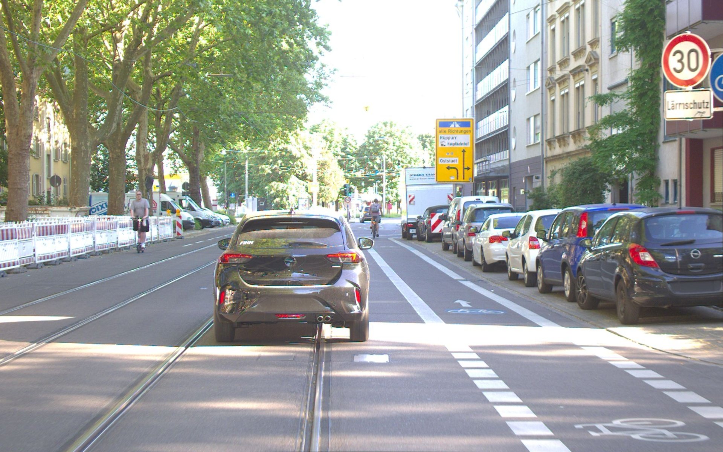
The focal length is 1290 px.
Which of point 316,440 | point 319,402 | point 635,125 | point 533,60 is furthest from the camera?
point 533,60

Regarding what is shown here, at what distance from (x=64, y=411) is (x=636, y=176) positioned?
3391cm

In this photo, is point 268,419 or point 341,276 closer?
point 268,419

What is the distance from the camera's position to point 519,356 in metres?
12.9

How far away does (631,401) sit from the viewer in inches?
398

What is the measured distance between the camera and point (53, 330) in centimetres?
1522

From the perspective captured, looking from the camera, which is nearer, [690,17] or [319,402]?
[319,402]

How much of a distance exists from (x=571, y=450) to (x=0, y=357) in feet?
22.0

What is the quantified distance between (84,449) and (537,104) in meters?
63.4

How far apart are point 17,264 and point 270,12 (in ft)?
85.9

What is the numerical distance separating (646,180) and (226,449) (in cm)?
3809

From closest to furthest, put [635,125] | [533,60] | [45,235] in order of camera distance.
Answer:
[45,235] → [635,125] → [533,60]

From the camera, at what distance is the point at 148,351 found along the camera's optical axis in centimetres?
1311

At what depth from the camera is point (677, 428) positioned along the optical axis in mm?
8783

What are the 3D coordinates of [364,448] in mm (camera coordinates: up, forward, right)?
(-1413, 8090, 36)

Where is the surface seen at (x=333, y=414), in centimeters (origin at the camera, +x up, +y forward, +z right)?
(-139, 933, -19)

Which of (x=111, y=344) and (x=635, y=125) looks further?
(x=635, y=125)

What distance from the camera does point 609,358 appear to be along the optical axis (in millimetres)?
12790

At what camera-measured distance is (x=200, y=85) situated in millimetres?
76546

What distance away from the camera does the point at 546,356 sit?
12.9 meters

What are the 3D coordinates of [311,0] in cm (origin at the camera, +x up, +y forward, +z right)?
(977, 5750, -212)

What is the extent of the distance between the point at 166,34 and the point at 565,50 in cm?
1979

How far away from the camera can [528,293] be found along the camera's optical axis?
75.3ft
